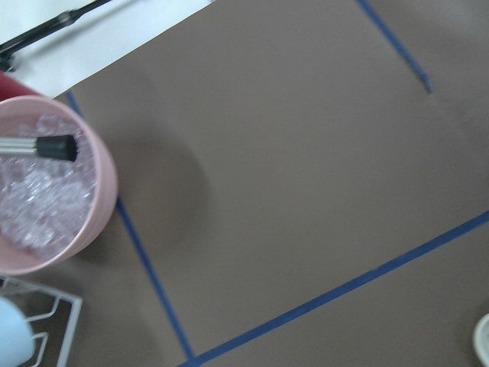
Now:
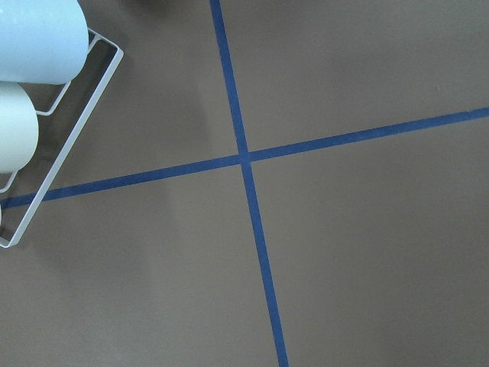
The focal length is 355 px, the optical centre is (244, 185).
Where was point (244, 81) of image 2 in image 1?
[176, 296]
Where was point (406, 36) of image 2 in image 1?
[297, 216]
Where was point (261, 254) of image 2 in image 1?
out of view
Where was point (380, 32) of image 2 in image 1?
[274, 220]
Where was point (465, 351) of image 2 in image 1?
out of view
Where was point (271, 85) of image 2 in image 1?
[198, 293]
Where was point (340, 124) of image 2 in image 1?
[265, 310]
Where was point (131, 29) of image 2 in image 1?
[83, 280]
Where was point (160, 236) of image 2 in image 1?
out of view
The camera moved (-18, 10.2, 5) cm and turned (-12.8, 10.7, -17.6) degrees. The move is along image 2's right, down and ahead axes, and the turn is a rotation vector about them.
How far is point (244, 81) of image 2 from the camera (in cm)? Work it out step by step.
In image 1: (176, 296)
Lens distortion: small
With the camera's turn undone = (176, 296) rotated by (12.8, -10.7, 17.6) degrees = (89, 182)
Parallax in x = 89 − 244 = -155 px
Pixels from centre = 89 − 244 = -155 px
Depth = (focal length × move right − pixels from centre × move ahead) / parallax = (355 × (-18) − (-155) × 5) / (-155) = (-6390 − (-775)) / (-155) = -5615 / (-155) = 36.2 cm
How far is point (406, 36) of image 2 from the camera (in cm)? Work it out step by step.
In image 1: (297, 216)
Lens distortion: small
With the camera's turn undone = (297, 216) rotated by (12.8, -10.7, 17.6) degrees = (231, 142)
Parallax in x = 231 − 406 = -175 px
Pixels from centre = 231 − 244 = -13 px
Depth = (focal length × move right − pixels from centre × move ahead) / parallax = (355 × (-18) − (-13) × 5) / (-175) = (-6390 − (-65)) / (-175) = -6325 / (-175) = 36.1 cm
